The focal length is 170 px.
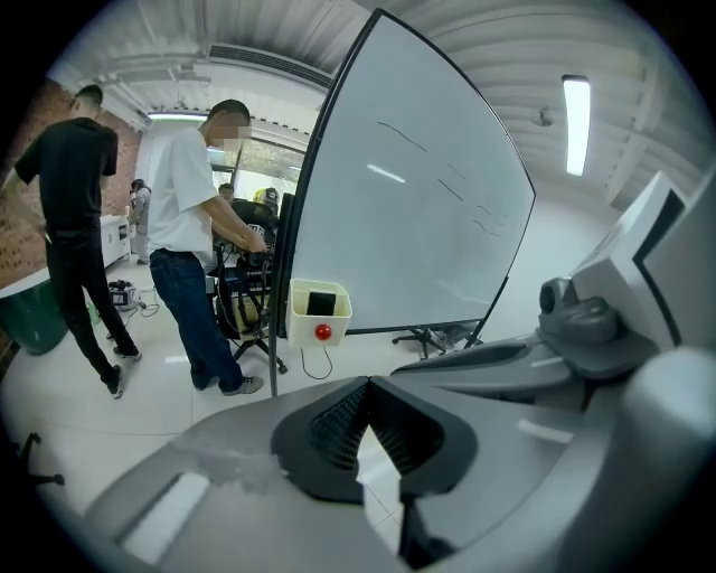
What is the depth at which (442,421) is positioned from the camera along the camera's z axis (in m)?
0.049

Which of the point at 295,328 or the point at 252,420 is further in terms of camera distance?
the point at 295,328

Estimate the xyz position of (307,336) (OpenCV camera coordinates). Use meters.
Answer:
(-0.105, 0.098, 0.322)

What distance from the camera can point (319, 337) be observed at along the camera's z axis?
0.321 meters

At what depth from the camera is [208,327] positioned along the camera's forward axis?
2.092 ft

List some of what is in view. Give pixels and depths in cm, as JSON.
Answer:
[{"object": "eraser", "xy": [320, 304], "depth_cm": 33.8}]

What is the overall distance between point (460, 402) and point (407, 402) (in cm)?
2.4

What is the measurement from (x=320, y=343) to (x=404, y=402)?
29.5cm

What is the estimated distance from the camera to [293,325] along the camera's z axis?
0.304 meters

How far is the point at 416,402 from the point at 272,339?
0.431 metres

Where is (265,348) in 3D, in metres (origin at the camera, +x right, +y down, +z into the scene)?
(-0.727, 0.475, 1.168)

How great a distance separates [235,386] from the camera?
33.57 inches

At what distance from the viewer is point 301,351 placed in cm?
144.9

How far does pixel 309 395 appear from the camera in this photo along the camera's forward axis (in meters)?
0.072

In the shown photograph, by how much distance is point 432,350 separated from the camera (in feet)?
6.216

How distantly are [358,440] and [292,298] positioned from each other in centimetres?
27.8
